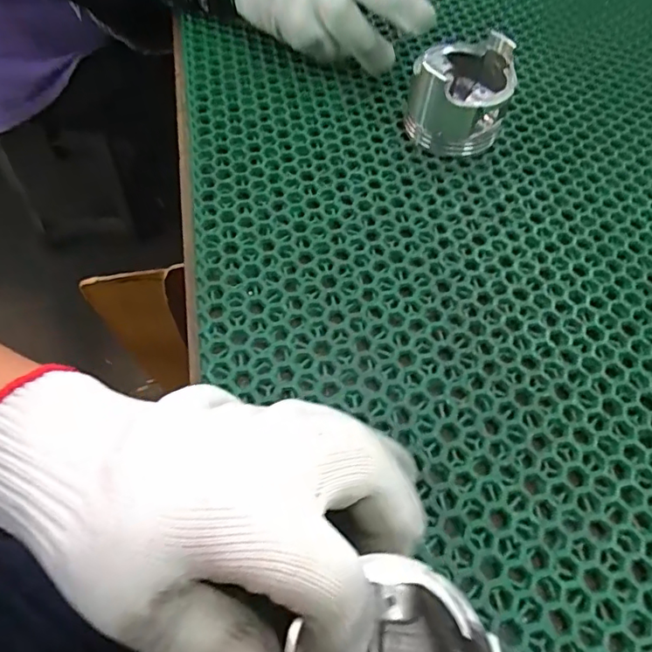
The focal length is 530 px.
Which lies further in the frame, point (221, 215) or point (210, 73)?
point (210, 73)

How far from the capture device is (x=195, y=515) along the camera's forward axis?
156 millimetres

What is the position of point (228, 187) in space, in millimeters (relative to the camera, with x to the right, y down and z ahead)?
(-60, -86, 326)

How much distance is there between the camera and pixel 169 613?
0.159 metres

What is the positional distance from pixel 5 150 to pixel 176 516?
4.118 feet

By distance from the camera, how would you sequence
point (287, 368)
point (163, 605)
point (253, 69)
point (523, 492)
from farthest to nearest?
point (253, 69) > point (287, 368) > point (523, 492) > point (163, 605)

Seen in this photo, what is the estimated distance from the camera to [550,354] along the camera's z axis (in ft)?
0.902

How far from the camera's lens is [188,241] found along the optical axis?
0.309m

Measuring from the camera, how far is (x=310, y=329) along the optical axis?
279 mm

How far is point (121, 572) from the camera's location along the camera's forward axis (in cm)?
15.6

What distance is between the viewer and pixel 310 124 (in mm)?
362

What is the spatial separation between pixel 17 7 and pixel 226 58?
373 mm

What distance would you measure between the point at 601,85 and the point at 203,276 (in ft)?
1.099

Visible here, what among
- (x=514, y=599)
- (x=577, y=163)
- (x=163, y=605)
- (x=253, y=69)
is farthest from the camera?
(x=253, y=69)

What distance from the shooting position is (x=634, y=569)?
222 mm

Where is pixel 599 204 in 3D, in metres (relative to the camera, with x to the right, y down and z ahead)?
(0.173, -0.077, 0.334)

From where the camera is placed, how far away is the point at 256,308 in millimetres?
284

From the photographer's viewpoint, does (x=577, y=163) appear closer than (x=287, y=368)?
No

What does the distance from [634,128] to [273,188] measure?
262mm

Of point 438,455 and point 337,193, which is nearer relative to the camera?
point 438,455

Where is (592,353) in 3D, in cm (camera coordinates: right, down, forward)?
(13.9, 1.4, 27.7)

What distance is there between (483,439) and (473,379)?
3.1 cm

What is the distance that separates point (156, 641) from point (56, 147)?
1.187 m
